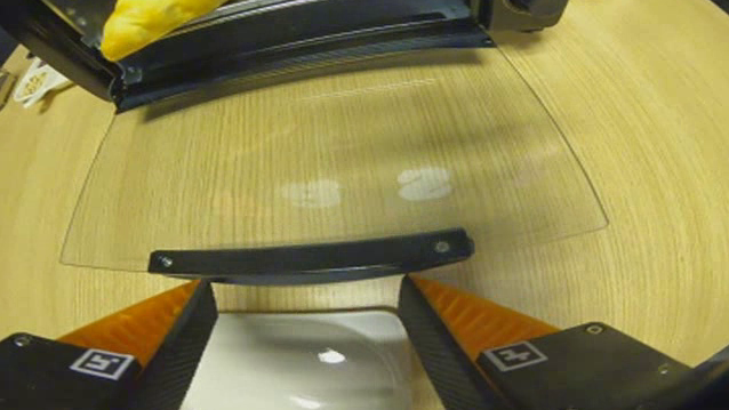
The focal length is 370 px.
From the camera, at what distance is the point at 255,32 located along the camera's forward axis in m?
0.227

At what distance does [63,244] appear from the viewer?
0.239 metres

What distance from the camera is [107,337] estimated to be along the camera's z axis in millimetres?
91

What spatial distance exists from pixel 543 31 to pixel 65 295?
467 mm

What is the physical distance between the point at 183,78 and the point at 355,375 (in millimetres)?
263

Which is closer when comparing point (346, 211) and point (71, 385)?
point (71, 385)

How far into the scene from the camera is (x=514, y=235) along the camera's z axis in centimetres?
20.4

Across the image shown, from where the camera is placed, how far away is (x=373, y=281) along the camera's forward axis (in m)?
0.203

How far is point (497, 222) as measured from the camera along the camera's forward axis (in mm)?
209

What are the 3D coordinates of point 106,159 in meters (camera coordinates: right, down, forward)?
(-0.221, -0.039, 0.266)

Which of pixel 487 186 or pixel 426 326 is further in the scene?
pixel 487 186

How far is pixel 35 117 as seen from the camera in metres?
0.315

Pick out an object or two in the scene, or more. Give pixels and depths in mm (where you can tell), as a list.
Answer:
- white plate (298, 388): 179 mm
- yellow croissant (169, 1): 169 mm
- light wood table (693, 143)

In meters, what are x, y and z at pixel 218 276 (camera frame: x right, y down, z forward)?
(-0.068, 0.041, 0.167)

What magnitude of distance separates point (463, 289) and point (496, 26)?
190 mm

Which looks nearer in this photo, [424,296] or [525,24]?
[424,296]

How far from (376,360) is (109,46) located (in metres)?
0.261

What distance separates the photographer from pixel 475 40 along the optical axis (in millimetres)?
218
